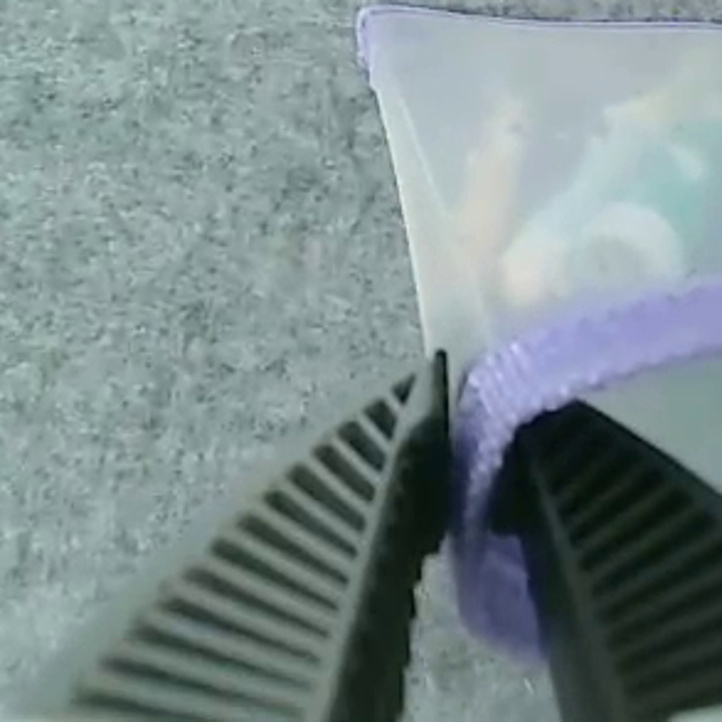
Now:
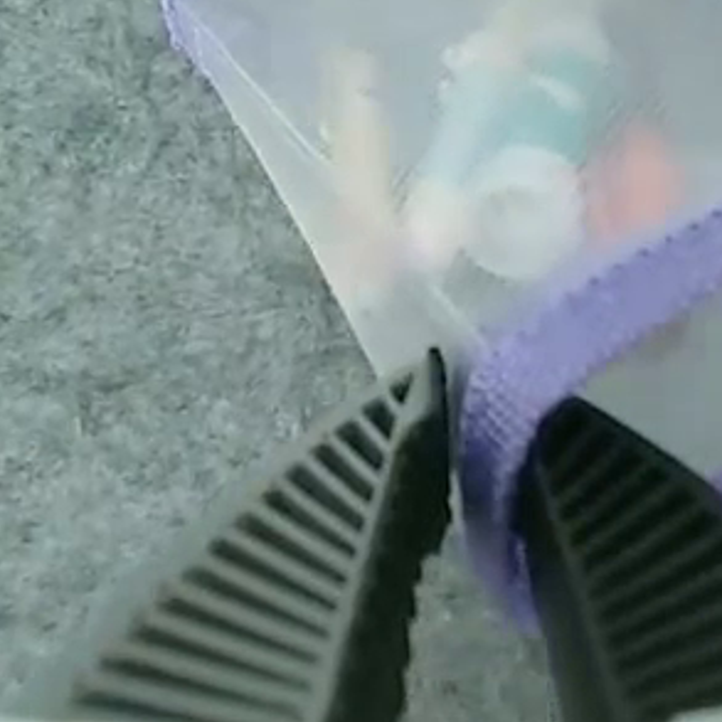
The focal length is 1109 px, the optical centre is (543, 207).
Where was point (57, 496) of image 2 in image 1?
hidden
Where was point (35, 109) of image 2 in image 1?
[252, 172]
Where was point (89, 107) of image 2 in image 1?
[300, 167]
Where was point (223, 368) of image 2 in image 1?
hidden
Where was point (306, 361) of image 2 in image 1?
hidden
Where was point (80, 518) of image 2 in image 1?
hidden
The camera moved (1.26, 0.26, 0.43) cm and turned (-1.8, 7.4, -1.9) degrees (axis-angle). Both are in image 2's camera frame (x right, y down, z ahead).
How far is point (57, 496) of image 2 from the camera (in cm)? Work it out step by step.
Match in image 1: hidden, so can't triangulate
Depth by eye ≈ 26.5 cm
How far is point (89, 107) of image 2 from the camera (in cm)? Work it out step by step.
Match in image 1: (300, 167)
Lens distortion: small
Without the rotation = (300, 167) rotated by (1.8, -7.4, 1.9) degrees = (146, 119)
Disparity in x = 146 − 89 = 57 px
Pixels from centre = 146 − 543 = -397 px
Depth = (focal length × move right − pixels from centre × move ahead) / disparity = (1109 × 1.26 − (-397) × 0.43) / 57 = (1397.34 − (-170.71)) / 57 = 1568.05 / 57 = 27.5 cm
